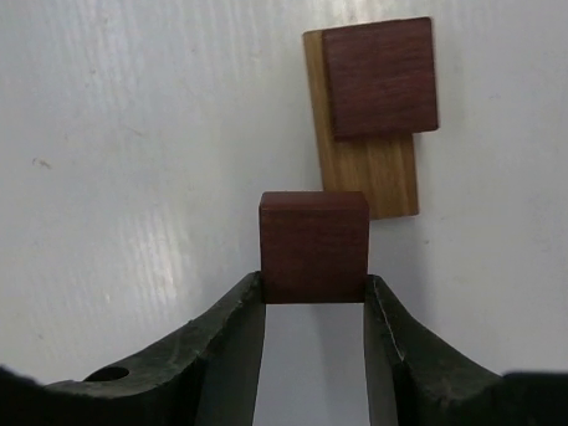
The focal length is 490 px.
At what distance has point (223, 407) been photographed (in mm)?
93

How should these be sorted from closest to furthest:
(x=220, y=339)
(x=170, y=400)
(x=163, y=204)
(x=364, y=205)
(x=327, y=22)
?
(x=170, y=400), (x=220, y=339), (x=364, y=205), (x=327, y=22), (x=163, y=204)

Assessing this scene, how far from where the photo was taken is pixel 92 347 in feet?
0.64

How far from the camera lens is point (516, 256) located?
167 mm

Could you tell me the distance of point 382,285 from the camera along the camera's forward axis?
5.09 inches

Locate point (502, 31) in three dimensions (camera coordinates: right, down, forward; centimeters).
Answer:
(6.9, -5.7, 14.8)

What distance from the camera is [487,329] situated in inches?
6.90

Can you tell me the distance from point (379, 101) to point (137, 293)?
114 mm

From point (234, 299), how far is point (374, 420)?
0.140 ft

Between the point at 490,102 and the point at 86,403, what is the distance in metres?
0.15

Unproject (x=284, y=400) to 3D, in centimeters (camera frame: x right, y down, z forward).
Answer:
(0.0, 7.4, 19.2)

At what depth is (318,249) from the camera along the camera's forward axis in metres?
0.13

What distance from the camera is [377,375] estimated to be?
9.7cm

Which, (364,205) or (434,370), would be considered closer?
(434,370)

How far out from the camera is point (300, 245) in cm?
13.3

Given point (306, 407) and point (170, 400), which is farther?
point (306, 407)

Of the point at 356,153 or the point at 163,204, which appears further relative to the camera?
the point at 163,204

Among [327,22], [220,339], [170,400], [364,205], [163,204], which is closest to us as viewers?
[170,400]

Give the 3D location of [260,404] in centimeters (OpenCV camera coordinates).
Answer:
(-0.9, 7.6, 19.3)

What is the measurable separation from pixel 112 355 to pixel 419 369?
152 millimetres

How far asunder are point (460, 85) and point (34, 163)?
0.482ft

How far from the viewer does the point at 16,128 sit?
0.17m

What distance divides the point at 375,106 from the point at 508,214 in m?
0.07
